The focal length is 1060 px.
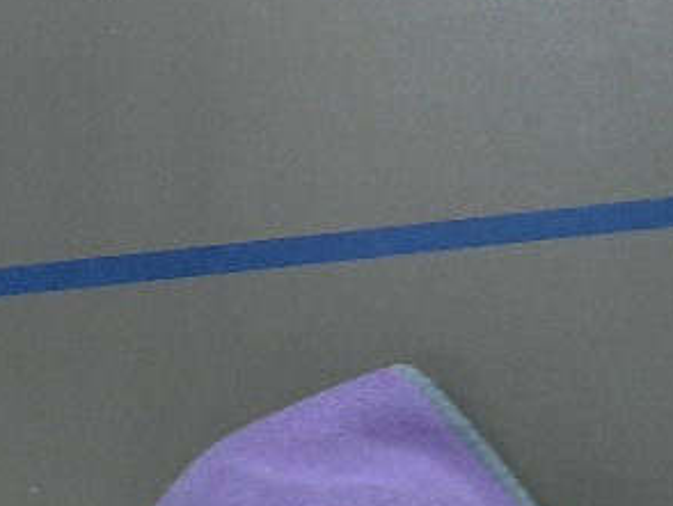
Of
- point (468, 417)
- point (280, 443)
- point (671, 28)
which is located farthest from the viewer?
point (671, 28)

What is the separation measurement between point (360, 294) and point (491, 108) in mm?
78

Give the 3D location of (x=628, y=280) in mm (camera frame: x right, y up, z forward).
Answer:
(94, -9, 340)

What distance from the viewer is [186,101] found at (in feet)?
1.222

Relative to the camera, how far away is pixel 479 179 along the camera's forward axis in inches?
13.93

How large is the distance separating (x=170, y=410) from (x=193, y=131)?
97 millimetres

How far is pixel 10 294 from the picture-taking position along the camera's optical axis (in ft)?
1.183

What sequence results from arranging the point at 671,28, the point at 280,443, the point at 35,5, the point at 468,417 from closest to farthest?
the point at 280,443, the point at 468,417, the point at 671,28, the point at 35,5

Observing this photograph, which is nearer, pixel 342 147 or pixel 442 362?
pixel 442 362

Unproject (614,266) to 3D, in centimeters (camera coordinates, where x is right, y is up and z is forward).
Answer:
(9.0, -0.4, 34.1)

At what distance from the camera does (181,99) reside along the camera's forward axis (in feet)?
1.224

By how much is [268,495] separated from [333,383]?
0.208ft

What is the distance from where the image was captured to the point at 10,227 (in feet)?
1.204

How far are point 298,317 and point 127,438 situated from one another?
68 millimetres

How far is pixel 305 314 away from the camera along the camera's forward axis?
348 mm

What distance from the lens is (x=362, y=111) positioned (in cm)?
36.5

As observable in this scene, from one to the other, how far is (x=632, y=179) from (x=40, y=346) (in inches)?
8.05

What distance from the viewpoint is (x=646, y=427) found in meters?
0.327

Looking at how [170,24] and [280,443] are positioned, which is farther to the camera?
[170,24]

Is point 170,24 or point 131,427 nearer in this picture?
point 131,427

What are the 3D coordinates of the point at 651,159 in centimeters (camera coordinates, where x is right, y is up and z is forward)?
(10.4, 3.1, 35.0)

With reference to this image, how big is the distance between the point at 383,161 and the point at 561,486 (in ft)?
0.398

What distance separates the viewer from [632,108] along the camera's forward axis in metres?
0.355
